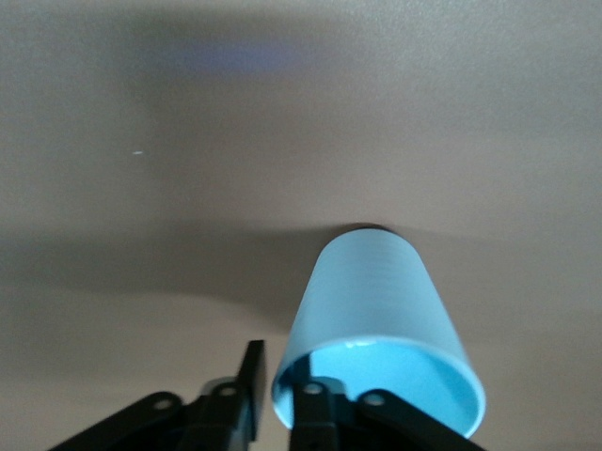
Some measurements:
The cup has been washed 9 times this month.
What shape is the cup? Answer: It is a tapered cylinder with a round, open rim.
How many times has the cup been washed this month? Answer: 9 times
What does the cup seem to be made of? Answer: It seems to be made of plastic.
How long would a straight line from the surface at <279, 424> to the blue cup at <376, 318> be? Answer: around 7.7 inches
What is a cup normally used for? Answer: It is normally used for holding drinks.
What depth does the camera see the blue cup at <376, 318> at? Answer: around 4.8 inches
